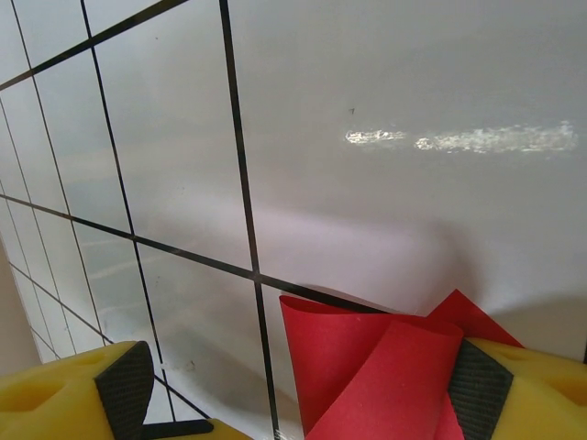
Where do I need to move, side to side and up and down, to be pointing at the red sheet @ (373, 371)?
Right by 1.9 cm, down by 0.4 cm.
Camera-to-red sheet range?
9.3 cm.
